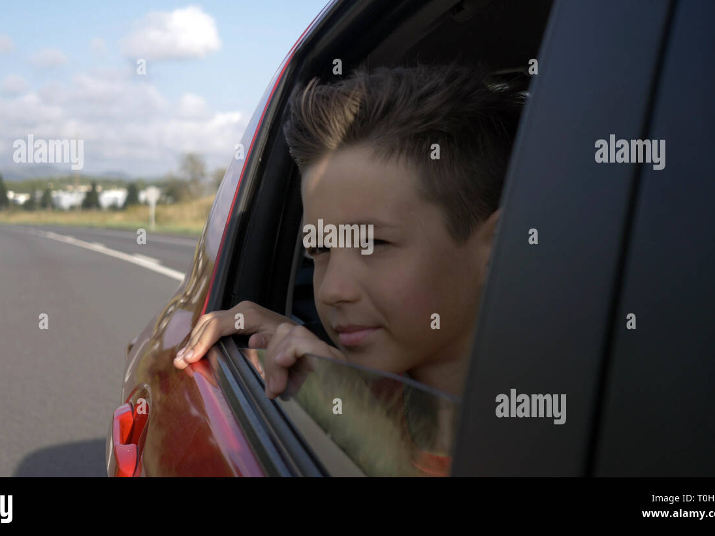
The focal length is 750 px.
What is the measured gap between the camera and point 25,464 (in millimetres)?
4230

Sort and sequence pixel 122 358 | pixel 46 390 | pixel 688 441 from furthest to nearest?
pixel 122 358
pixel 46 390
pixel 688 441

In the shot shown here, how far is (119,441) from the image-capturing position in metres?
1.83

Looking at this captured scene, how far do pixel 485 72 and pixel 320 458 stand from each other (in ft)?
3.92

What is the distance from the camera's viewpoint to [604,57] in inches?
32.6

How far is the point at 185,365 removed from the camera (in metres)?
1.85

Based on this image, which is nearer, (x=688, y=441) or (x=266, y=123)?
(x=688, y=441)

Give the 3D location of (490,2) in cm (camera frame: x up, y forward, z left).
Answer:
(73, 207, -36)

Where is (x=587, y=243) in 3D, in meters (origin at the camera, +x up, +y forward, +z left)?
(0.02, 0.76, -0.23)

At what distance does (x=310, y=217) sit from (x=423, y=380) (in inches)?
17.3

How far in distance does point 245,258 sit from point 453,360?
85 cm

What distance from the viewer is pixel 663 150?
2.50ft

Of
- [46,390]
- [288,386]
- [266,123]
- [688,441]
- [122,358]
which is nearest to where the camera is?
[688,441]

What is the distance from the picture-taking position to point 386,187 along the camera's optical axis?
152cm

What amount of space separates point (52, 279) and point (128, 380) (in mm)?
14129

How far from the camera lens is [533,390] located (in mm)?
763

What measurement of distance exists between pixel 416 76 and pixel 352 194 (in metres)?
0.33

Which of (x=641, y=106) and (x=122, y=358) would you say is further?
(x=122, y=358)

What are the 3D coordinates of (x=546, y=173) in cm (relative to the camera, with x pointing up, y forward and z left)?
(10, 82, -21)

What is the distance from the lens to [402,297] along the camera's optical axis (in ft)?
4.89

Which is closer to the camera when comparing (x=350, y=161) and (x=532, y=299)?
(x=532, y=299)

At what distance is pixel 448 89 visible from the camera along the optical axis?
160cm

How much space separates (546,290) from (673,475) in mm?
208
